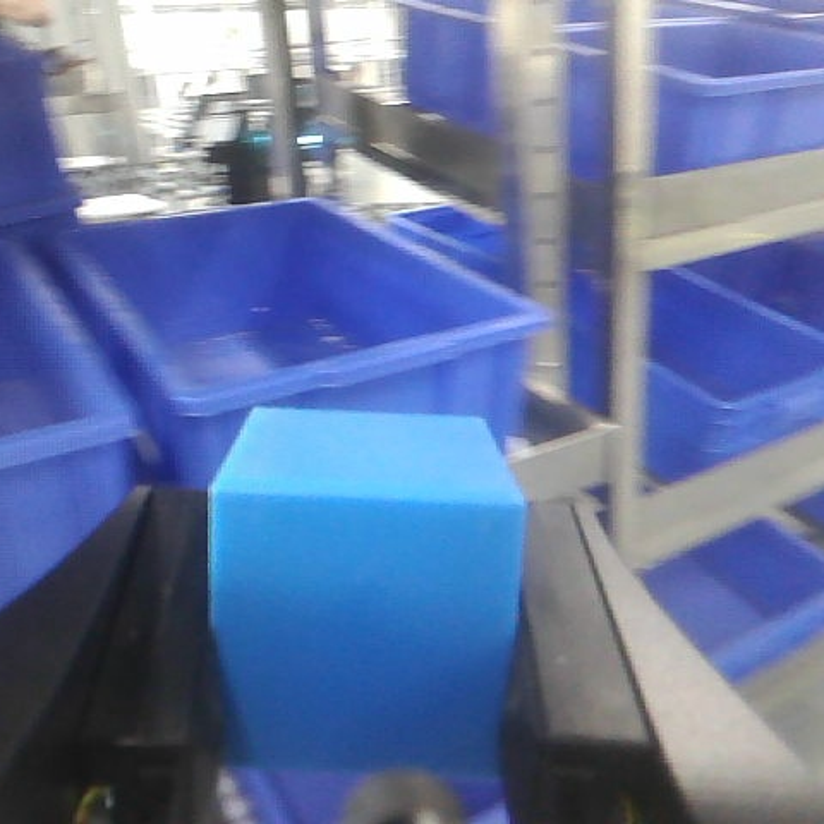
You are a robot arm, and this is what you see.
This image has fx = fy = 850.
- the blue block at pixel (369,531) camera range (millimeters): 90
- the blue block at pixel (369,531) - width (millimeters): 33
